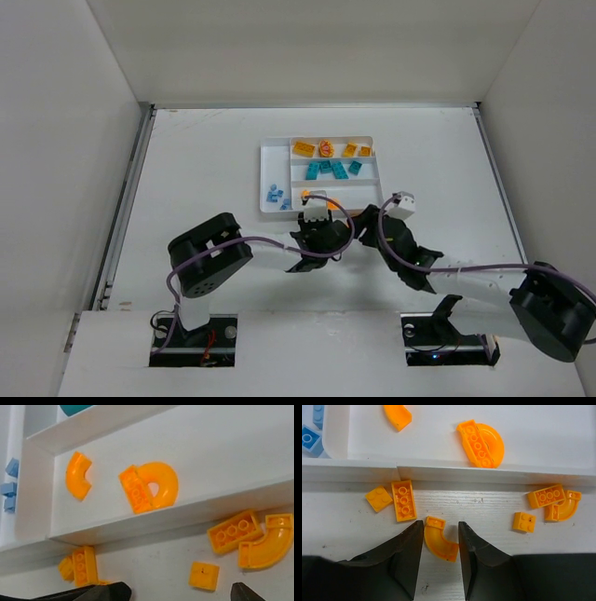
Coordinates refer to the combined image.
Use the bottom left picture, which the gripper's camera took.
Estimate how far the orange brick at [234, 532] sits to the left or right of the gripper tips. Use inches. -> 1.5 inches right or so.
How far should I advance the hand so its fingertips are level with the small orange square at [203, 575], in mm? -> 40 millimetres ahead.
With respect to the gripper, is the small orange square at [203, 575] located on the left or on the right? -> Confirmed: right.
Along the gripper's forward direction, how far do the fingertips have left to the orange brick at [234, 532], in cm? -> Approximately 6.0 centimetres.
